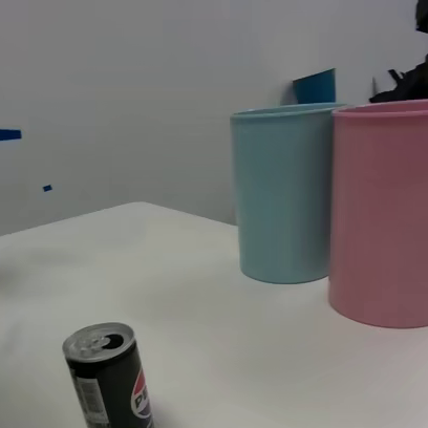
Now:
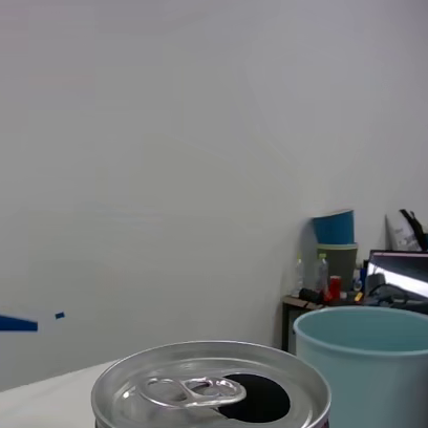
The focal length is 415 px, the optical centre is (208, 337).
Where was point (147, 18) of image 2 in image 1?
out of view
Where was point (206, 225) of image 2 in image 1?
[182, 90]
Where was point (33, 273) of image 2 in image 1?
[16, 144]
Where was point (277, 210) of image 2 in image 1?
[255, 72]
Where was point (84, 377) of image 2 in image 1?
[73, 221]
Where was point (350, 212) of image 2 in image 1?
[331, 70]
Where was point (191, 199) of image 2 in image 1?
[164, 62]
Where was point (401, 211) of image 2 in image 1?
[389, 71]
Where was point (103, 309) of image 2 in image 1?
[88, 181]
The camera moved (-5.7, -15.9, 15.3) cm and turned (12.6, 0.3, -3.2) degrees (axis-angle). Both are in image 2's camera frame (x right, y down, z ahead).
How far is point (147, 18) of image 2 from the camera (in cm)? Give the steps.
Match in image 1: out of view, so can't triangulate
Depth ≈ 131.4 cm
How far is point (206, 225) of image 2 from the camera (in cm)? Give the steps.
Match in image 1: (182, 90)
Lens distortion: too large to triangulate
Depth ≈ 163.7 cm
